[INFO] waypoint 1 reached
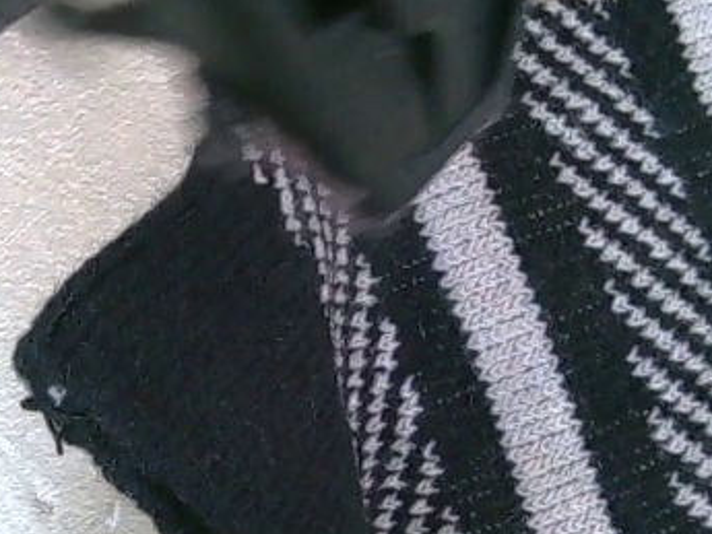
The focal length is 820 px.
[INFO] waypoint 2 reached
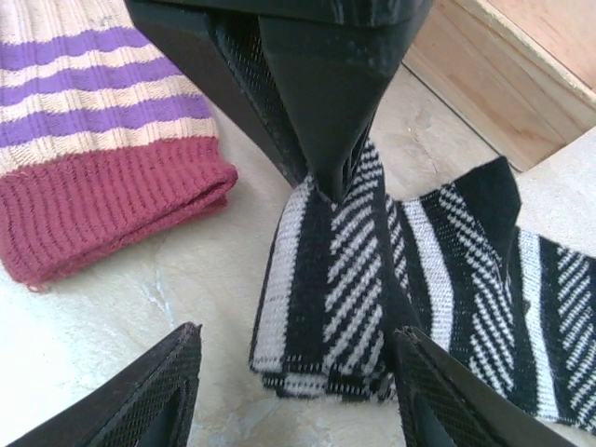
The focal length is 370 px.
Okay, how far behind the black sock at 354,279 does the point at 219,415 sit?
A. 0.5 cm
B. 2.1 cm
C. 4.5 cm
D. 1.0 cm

B. 2.1 cm

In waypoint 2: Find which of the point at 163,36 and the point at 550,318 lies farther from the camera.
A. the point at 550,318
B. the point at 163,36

A. the point at 550,318

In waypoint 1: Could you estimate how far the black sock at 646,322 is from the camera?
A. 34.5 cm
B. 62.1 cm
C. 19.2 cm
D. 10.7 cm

D. 10.7 cm

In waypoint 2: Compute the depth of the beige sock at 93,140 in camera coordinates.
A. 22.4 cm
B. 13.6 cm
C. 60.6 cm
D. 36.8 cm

B. 13.6 cm

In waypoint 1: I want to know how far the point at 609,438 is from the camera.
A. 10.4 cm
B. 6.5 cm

A. 10.4 cm

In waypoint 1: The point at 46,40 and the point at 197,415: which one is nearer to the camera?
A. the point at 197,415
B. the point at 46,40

A. the point at 197,415

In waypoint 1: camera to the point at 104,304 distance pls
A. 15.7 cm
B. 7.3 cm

B. 7.3 cm

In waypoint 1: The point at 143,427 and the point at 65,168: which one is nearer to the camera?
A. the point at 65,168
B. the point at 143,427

B. the point at 143,427

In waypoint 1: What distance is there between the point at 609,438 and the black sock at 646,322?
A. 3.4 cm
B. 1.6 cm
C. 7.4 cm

B. 1.6 cm

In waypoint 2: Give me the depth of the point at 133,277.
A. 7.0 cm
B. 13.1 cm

B. 13.1 cm

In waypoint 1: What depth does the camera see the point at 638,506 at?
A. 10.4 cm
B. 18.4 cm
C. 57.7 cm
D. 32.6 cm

A. 10.4 cm

